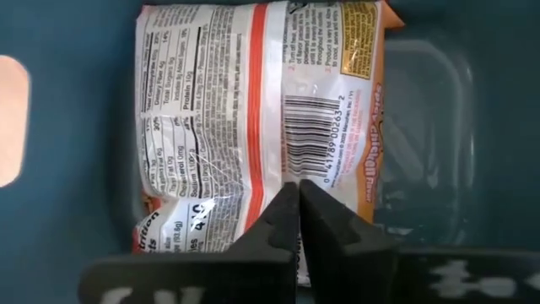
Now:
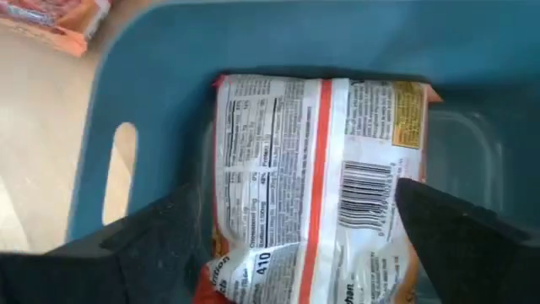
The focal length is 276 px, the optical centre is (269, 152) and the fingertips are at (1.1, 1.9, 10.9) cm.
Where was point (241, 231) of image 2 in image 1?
[169, 184]
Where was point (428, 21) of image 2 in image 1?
out of view
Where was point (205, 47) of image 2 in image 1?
out of view
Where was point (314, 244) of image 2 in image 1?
[258, 194]
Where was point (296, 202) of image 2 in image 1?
[230, 151]
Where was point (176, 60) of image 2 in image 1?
out of view
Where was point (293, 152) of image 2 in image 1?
[220, 90]
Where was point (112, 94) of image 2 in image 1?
out of view
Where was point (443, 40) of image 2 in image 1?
out of view
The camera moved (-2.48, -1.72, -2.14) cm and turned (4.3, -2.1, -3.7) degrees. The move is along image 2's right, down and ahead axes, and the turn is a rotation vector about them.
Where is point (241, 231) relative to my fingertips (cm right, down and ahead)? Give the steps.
Match in image 1: (169, 184)
Lens distortion: small
Corrected for the turn = (169, 184) rotated by (-4.3, 2.1, 3.7) degrees = (177, 198)
Disparity in x = 177 − 241 = -64 px
Pixels from centre = 177 − 269 = -92 px
Depth = (focal length × move right − pixels from centre × move ahead) ÷ disparity = (276 × (-2.48) − (-92) × (-2.14)) ÷ (-64) = (-684.48 − 196.88) ÷ (-64) = -881.36 ÷ (-64) = 13.8 cm
Right of the camera = (x − centre x) × depth ÷ focal length = (241 − 269) × 13.8 ÷ 276 = -1.4 cm
Down from the camera = (y − centre y) × depth ÷ focal length = (231 − 152) × 13.8 ÷ 276 = 4.0 cm
Offset = (right, down, depth) − fingertips = (-1.4, 4.0, 13.8) − (1.1, 1.9, 10.9) = (-2.5, 2.1, 2.9) cm
Would the fingertips close on that exact spot? no
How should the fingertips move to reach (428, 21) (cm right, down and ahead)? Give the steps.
Match in image 1: out of view, so can't triangulate
Depth by eye ≈ 10.5 cm
Right of the camera = (x − centre x) × depth ÷ focal length = (428 − 269) × 10.5 ÷ 276 = 6.0 cm
Down from the camera = (y − centre y) × depth ÷ focal length = (21 − 152) × 10.5 ÷ 276 = -5.0 cm
Offset = (right, down, depth) − fingertips = (6.0, -5.0, 10.5) − (1.1, 1.9, 10.9) = (4.9, -6.9, -0.4) cm
Would the fingertips close on that exact spot? no
